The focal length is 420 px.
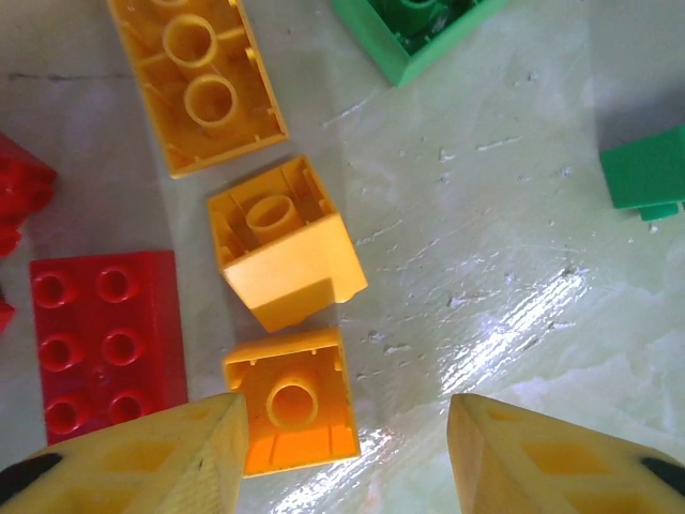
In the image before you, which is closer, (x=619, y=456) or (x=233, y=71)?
(x=619, y=456)

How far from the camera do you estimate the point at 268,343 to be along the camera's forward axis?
0.12 m

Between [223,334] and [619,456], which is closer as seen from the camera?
[619,456]

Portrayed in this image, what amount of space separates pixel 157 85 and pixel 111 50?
3.1 centimetres

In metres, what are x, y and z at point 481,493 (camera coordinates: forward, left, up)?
(0.073, -0.024, -0.041)

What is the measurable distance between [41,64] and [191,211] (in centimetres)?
6.3

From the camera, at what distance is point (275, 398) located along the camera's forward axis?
11.4 centimetres

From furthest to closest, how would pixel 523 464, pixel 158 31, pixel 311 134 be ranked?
pixel 311 134 > pixel 158 31 > pixel 523 464

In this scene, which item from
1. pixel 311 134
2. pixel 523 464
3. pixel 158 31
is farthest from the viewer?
pixel 311 134

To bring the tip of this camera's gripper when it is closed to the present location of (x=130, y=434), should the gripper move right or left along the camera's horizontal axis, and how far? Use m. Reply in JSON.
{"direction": "left", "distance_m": 0.037}

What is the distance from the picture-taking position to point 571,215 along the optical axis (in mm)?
133

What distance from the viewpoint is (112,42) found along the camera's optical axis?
0.415 feet

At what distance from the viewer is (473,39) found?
5.15 inches

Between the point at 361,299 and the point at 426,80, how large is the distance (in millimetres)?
71

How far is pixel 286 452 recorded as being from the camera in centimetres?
11.5

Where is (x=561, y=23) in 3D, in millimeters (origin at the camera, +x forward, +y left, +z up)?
(132, -69, 74)

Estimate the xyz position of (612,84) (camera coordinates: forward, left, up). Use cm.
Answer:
(13.3, -8.6, 5.5)

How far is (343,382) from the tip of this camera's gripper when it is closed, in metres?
0.02

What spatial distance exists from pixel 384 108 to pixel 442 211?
3.7 centimetres

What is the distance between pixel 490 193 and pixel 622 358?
6.9cm

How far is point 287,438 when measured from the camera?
0.388 ft

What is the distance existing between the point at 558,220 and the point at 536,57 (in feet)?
0.17

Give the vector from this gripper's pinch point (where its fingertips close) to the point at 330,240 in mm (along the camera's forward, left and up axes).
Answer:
(7, 4, 34)

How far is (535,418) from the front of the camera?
3.01 inches

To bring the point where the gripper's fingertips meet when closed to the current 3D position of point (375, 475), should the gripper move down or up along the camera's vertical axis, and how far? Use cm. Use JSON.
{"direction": "down", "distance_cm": 4.0}

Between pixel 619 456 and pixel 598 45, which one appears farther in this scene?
pixel 598 45

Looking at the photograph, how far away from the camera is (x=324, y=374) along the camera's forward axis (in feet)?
0.40
